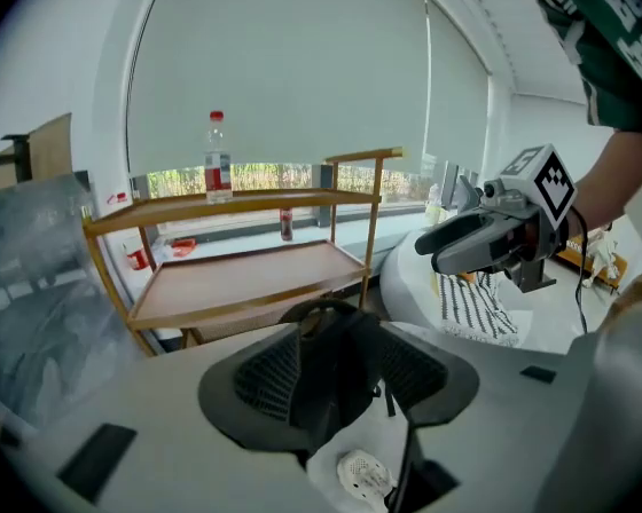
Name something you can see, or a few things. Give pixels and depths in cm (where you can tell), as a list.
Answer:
- bottle (213,156): 34.2 cm
- black strap (327,363)
- wooden shelf trolley (247,283): 49.0 cm

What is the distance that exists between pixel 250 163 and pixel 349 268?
634mm

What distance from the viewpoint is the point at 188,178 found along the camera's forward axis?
26.52 inches

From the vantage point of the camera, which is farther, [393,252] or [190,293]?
[393,252]

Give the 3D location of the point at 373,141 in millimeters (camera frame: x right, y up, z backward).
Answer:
(314, 714, -904)

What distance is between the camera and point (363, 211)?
1281mm

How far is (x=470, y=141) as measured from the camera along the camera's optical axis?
1.436m

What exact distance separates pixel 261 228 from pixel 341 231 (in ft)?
1.541

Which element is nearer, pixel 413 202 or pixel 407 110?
pixel 407 110

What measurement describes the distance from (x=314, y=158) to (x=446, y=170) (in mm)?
1906

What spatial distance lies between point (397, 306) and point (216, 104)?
124.2cm

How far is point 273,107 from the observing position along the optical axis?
2.007 feet

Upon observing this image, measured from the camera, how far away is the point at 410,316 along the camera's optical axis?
73.5cm

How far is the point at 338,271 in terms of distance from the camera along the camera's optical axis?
1.781 ft

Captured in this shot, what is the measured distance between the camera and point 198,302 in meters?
0.398

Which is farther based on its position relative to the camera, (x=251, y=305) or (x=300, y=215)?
(x=300, y=215)

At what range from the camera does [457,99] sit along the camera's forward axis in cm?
103.8

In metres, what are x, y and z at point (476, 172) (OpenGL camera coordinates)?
(2.333, 1.233, -1.827)
